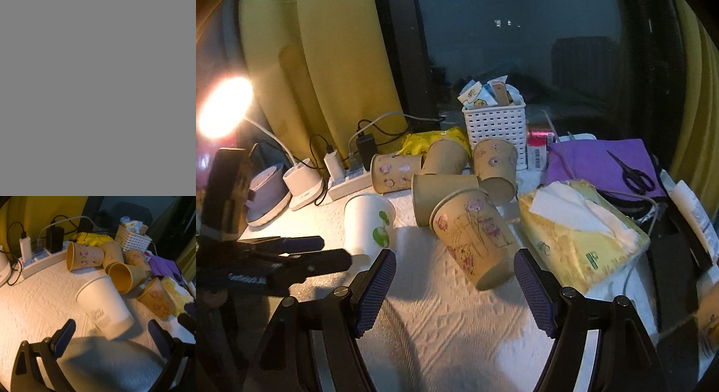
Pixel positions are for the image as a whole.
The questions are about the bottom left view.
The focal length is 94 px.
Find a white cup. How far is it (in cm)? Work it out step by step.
Location: (104, 303)
Edges: (88, 282), (120, 335)
Span in the image = √((120 - 88)² + (335 - 282)²) = 62 px
True span ≈ 8.4 cm
Distance from the camera = focal length · true span / span in the image = 94 · 8.4 / 62 = 12.7 cm
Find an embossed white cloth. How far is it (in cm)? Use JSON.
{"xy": [35, 306], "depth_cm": 13.2}
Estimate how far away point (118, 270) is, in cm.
20.6
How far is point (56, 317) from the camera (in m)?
0.138
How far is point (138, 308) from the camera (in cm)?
21.0
